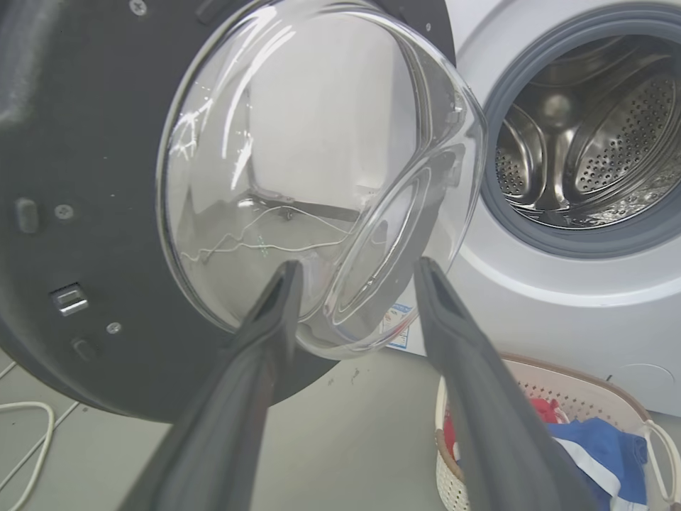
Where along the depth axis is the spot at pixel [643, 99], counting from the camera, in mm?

671 millimetres.

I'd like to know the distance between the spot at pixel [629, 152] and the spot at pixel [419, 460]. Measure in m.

0.802 metres.

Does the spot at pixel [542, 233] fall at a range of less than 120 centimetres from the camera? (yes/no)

Yes.

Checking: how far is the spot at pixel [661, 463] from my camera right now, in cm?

41.0 centimetres.

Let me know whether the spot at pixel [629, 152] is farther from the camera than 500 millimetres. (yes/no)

Yes.

